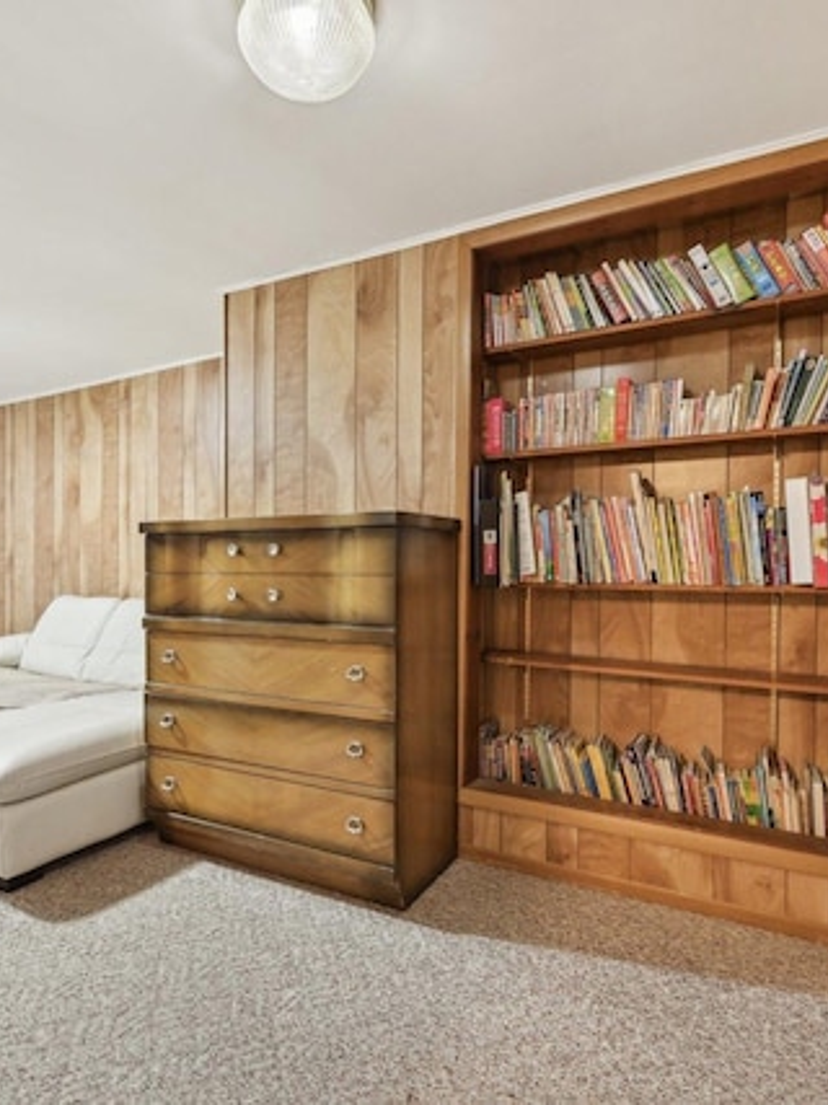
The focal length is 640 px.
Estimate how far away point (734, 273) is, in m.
1.886
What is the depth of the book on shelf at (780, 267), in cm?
184.1
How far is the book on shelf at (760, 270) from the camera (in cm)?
186.5
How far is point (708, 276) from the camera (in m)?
1.914
